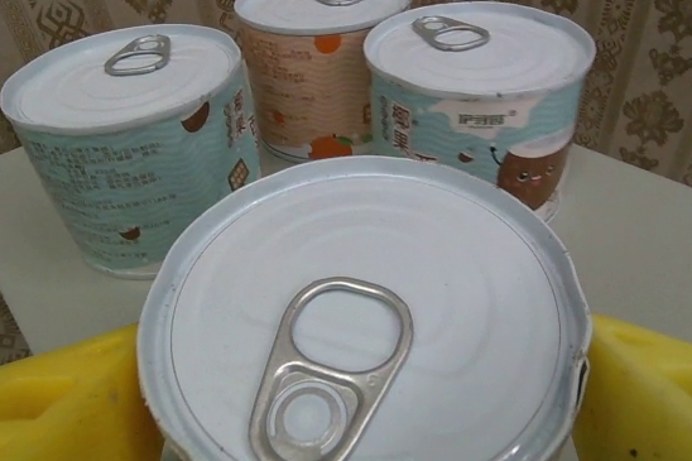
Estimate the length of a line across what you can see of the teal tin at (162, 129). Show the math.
Real size ≈ 7.2 cm
Endpoints: (48, 192), (247, 84)
Apparent size = √((247 - 48)² + (192 - 84)²) = 226 px
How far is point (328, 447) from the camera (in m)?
0.07
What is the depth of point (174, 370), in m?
0.07
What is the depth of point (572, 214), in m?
0.18
